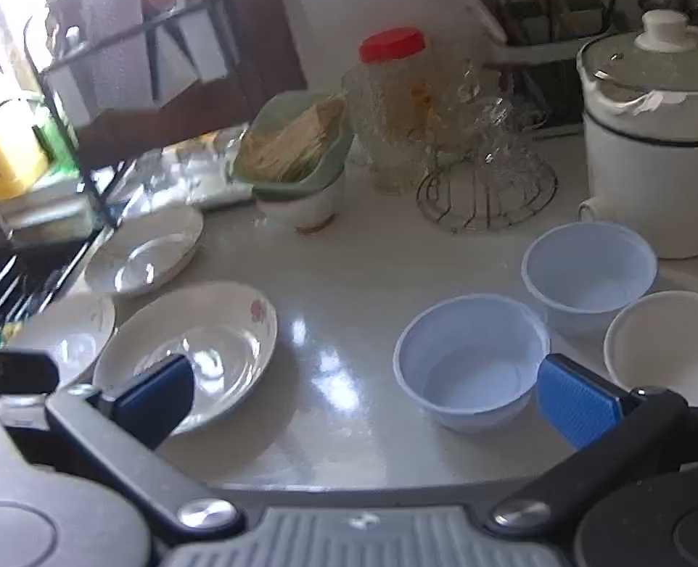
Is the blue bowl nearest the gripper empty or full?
It is empty.
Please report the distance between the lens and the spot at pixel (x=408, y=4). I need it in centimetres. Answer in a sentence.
It's 68.2 centimeters away.
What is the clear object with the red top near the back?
It is a clear jar with a red lid.
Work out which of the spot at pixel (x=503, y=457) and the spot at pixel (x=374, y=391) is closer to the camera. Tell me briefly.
The spot at pixel (x=503, y=457), it seems.
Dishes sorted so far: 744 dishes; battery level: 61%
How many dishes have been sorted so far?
744 dishes
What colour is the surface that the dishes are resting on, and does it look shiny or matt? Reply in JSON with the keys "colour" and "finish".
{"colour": "white", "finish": "shiny"}
